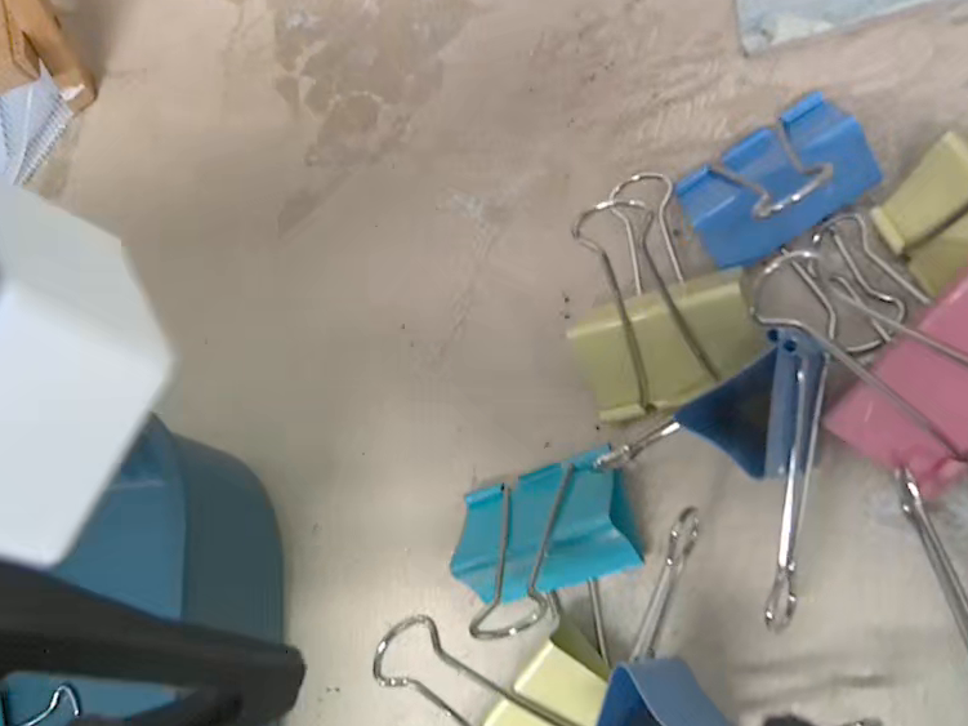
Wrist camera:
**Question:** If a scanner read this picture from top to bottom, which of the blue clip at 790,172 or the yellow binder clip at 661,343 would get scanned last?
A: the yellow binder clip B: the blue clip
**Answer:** A

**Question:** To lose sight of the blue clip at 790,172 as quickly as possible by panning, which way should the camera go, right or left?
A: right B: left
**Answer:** B

